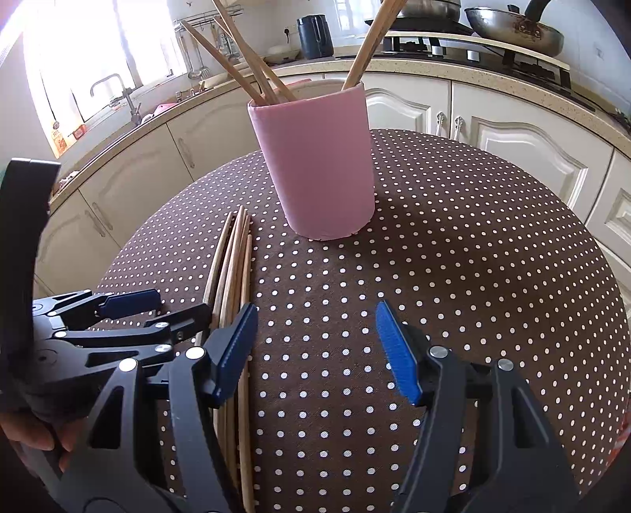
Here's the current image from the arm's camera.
Query: distance from the surface at 269,419 to the surface at 482,224 (centimetres)?
Result: The distance is about 21.2cm.
Query: whats closer to the camera the surface at 144,233 or the surface at 482,224
Result: It looks like the surface at 482,224 is nearer.
Query: Camera distance of the surface at 269,419 (centimetres)?
Result: Depth: 10.8cm.
Query: What's the as-the-crow-flies distance from the surface at 452,188 to the surface at 421,55 (centimetres)?
Result: Around 56.6cm.
Query: is the surface at 296,323 more distant from the lens than the surface at 452,188
Result: No
Query: Need to know the nearer one: the surface at 127,256 or the surface at 421,55.
Result: Should be the surface at 127,256.
